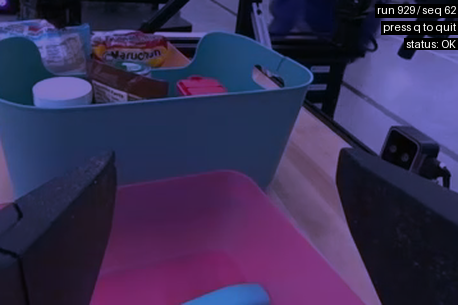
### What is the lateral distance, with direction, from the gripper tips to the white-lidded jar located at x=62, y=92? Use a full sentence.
Seen from the wrist camera, the white-lidded jar located at x=62, y=92 is offset from the fingertips by 109 mm left.

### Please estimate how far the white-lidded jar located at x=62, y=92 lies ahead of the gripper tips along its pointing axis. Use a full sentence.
Along the gripper's pointing direction, the white-lidded jar located at x=62, y=92 lies ahead of the fingertips by 201 mm.

